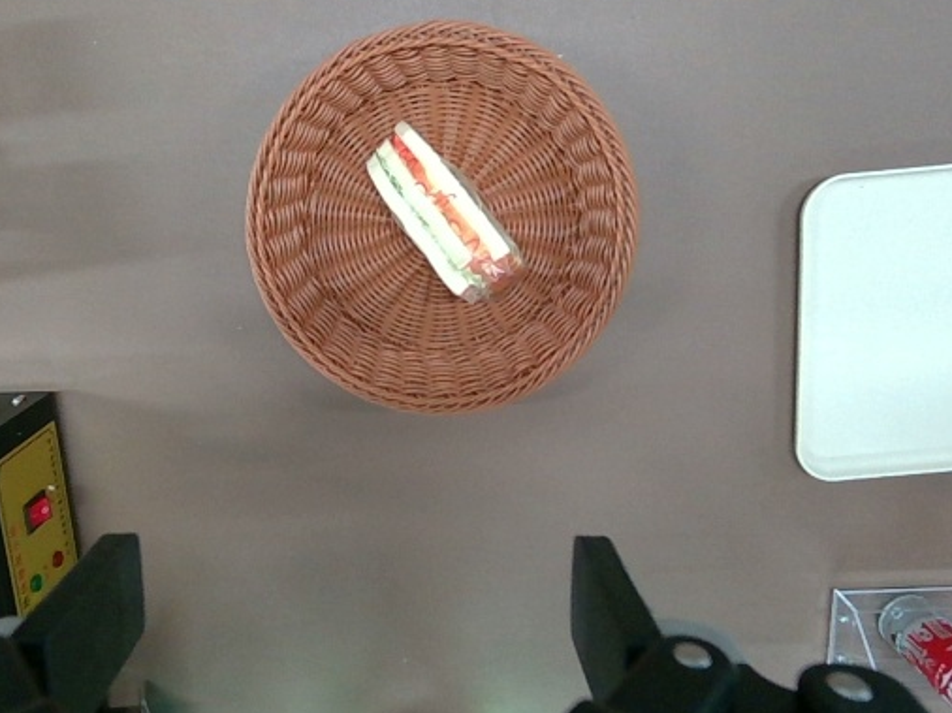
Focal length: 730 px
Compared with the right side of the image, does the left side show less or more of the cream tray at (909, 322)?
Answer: less
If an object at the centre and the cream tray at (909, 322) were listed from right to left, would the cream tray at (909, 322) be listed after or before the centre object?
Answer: before
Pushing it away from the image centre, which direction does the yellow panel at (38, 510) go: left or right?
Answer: left
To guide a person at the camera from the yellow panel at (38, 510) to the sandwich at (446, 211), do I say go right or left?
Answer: right
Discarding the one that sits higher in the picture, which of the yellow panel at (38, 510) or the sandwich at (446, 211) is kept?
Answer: the yellow panel
